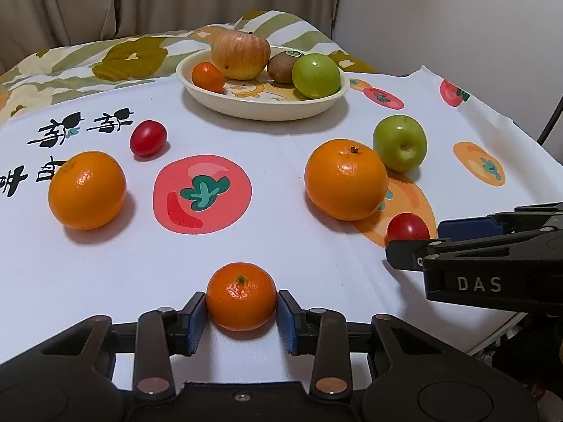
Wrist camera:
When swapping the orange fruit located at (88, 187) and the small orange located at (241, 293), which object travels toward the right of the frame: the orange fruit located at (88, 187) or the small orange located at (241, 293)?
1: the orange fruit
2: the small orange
1
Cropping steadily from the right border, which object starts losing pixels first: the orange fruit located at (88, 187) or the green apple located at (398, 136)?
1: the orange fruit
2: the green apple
2
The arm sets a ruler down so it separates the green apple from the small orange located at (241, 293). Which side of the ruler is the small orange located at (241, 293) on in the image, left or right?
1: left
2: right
1
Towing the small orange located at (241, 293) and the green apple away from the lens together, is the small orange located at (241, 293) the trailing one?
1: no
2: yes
2
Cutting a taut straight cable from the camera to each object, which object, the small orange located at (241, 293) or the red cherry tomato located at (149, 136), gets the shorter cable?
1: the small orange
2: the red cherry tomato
1
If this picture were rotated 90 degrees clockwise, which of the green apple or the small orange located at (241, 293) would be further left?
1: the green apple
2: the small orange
2
